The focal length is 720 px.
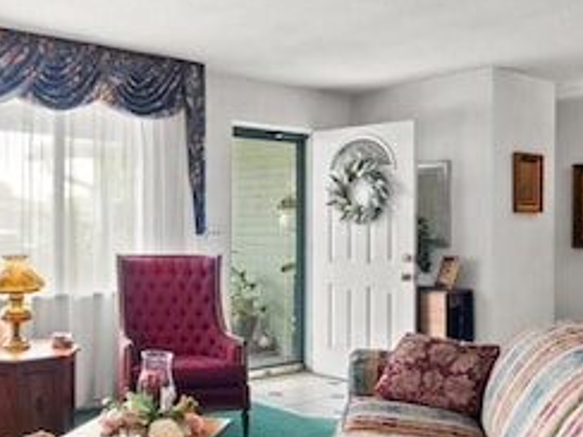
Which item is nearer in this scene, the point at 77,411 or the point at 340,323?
the point at 77,411

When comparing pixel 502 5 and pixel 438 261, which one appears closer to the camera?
pixel 502 5

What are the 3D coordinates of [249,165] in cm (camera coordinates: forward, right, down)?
(640, -40, -47)

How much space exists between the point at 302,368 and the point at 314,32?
2.92 m

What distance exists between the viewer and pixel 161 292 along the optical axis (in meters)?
4.37

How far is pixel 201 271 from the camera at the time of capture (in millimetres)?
4464

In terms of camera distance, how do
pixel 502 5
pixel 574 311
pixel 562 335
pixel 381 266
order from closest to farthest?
pixel 562 335 → pixel 502 5 → pixel 381 266 → pixel 574 311

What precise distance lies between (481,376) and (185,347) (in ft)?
6.09

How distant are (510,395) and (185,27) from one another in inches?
103

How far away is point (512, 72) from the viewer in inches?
226

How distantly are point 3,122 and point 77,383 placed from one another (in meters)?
1.71

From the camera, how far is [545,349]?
2676 mm

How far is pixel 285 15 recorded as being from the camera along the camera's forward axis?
12.9ft

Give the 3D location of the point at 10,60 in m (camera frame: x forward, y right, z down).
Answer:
(3.97, -1.64, -0.92)

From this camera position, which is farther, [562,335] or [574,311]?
[574,311]

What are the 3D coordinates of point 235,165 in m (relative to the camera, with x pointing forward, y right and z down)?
(6.29, -0.51, -0.46)

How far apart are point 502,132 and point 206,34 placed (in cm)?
253

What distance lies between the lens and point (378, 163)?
5590mm

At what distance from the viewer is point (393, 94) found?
6211 mm

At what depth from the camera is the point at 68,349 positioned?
365 centimetres

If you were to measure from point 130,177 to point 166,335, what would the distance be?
3.73 ft

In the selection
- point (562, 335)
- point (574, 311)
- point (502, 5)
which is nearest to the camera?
point (562, 335)

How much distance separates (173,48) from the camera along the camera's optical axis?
4614mm
